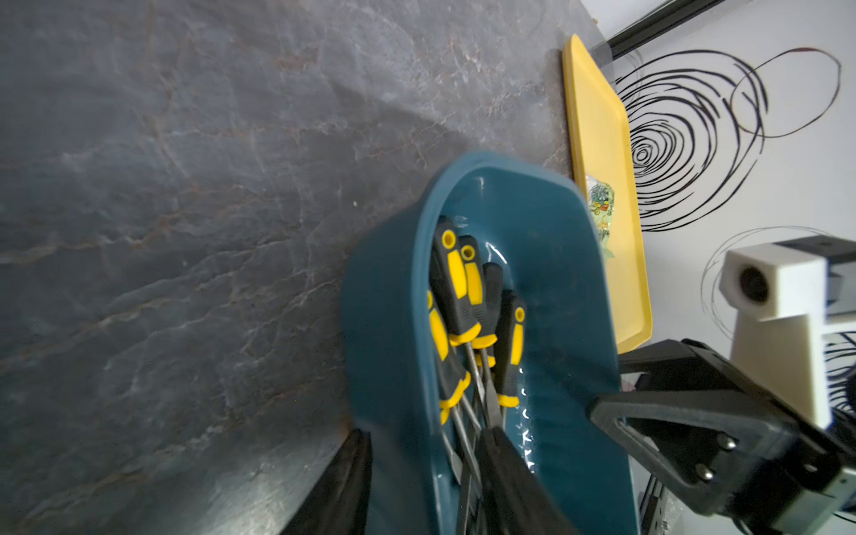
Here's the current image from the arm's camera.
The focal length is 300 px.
the glossy teal storage box at (569, 339) left/right of gripper = right
